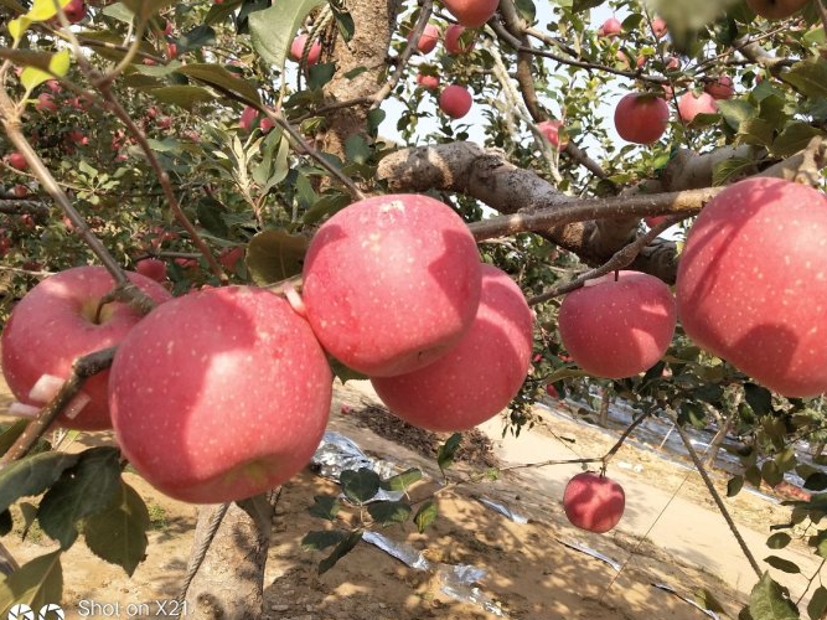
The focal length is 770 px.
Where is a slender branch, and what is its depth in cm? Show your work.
Location: (717, 497)
Opposite edges: (673, 417), (760, 577)
Span in pixels = √((760 - 673)² + (577 - 417)²) = 182 px
Real span ≈ 14.2 cm
Depth = focal length · real span / span in pixels = 770 · 14.2 / 182 = 60.1 cm
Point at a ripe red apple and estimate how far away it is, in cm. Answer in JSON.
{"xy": [790, 287], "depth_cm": 28.5}
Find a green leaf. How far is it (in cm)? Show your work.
Location: (119, 530)
Opposite edges: (113, 563), (127, 484)
Span in pixels = √((127 - 113)² + (563 - 484)²) = 80 px
Real span ≈ 3.3 cm
Depth = focal length · real span / span in pixels = 770 · 3.3 / 80 = 31.8 cm
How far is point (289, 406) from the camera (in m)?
0.271
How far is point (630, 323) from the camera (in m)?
0.464
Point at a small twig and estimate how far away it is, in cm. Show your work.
Location: (613, 263)
Opposite edges: (531, 305), (688, 215)
Span in pixels = √((688 - 531)² + (305 - 215)²) = 181 px
Real span ≈ 9.0 cm
Depth = focal length · real span / span in pixels = 770 · 9.0 / 181 = 38.3 cm
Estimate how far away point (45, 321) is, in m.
0.305
